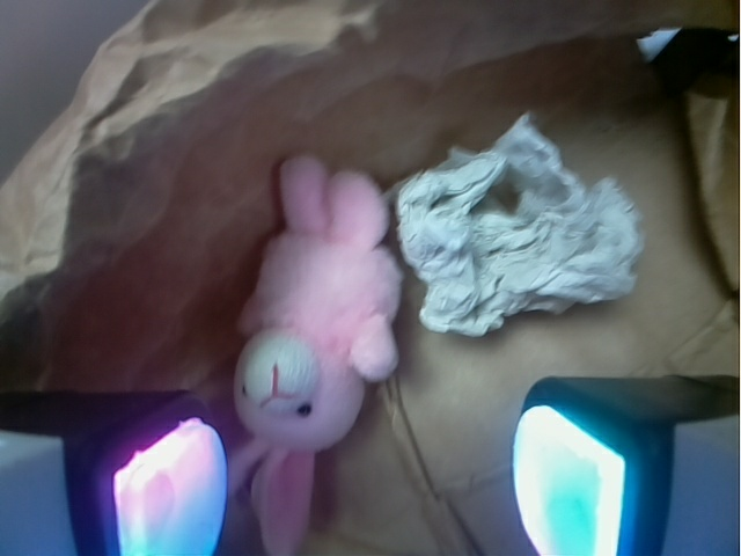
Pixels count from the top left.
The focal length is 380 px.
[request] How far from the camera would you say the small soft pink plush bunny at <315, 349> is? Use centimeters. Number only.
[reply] 9.5
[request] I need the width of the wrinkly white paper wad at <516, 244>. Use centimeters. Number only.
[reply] 4.8
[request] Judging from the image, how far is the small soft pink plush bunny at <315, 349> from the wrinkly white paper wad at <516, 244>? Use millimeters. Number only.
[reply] 59
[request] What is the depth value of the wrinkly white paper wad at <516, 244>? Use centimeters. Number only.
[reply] 10.0
